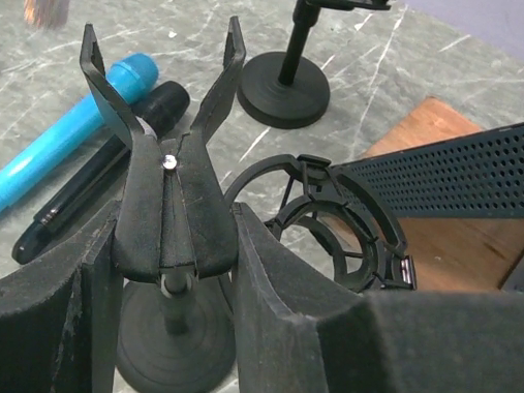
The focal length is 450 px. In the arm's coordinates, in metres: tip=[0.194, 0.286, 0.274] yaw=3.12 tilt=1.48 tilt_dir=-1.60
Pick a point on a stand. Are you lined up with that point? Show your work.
Stand: at (284, 84)
Where the gripper would land if lowered vertically: (180, 211)
Gap right in the picture ≈ 0.111 m
Gap up in the picture ≈ 0.292 m
Picture right, in the arm's axes = (cos(yaw), sin(yaw)) = (cos(3.12), sin(3.12)) = (-1.000, 0.022)
Picture up, in the arm's axes = (-sin(yaw), cos(yaw)) = (-0.022, -1.000)
Move = gap right × picture right + gap up × picture up = 0.111 × (-1.000, 0.022) + 0.292 × (-0.022, -1.000) = (-0.117, -0.290) m
New position = tip + move = (0.194, 0.286) + (-0.117, -0.290) = (0.077, -0.004) m
Length of the move = √((-0.117)² + (-0.290)²) = 0.313 m
Lined up (within 0.02 m)? 0.313 ≥ 0.02, so no
